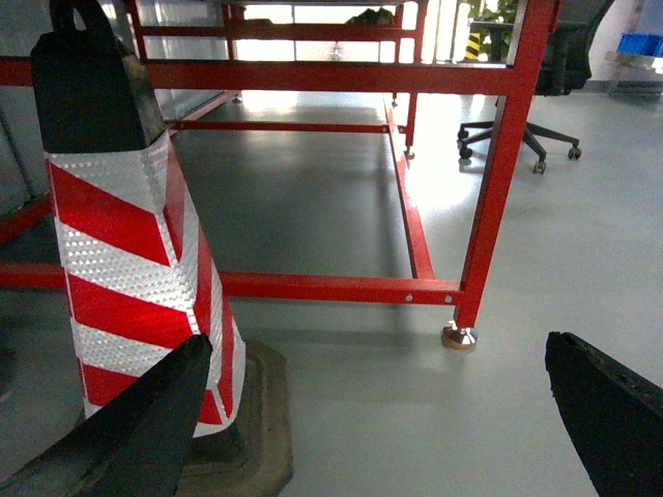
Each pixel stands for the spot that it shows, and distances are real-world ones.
The segment joining the point at <191, 371> and the point at <103, 270> has a length of 47.0 centimeters.
The depth at the point at <191, 371> is 8.6 centimeters.
The distance between the camera and the point at <607, 397> comes out to 8.1 centimeters.
The depth of the point at <25, 196> is 135.7 centimeters.
The estimated distance from the point at <25, 196> to the point at <238, 462> is 123.7 centimeters.
In camera coordinates, the point at <161, 278> has a depth of 50.0 centimeters.
